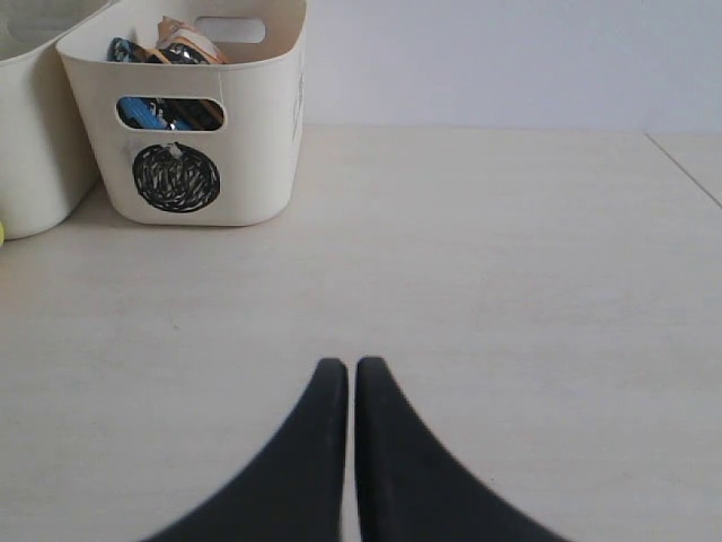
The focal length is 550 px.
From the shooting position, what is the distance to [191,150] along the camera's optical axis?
1.404ft

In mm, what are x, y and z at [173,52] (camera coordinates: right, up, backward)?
(-149, 156, -448)

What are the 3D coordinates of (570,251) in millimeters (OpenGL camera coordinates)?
(179, -3, -473)

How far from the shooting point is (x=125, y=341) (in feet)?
1.22

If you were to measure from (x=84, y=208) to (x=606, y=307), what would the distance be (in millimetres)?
446

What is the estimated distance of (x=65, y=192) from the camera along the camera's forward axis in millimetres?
474

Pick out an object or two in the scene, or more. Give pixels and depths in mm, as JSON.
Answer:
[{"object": "circle bin", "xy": [216, 113], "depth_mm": 426}]

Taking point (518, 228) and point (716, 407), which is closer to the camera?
point (716, 407)

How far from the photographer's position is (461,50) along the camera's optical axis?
61.9 centimetres

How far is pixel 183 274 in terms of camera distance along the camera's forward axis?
43.0 cm

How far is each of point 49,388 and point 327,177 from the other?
1.038ft

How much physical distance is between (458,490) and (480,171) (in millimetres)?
542

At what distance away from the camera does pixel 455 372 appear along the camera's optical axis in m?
0.36

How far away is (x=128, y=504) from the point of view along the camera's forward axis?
0.28m

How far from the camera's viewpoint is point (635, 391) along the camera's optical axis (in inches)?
13.80

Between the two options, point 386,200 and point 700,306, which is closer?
point 700,306

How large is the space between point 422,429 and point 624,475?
270 mm

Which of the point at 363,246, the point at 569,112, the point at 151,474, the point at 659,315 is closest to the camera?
the point at 151,474
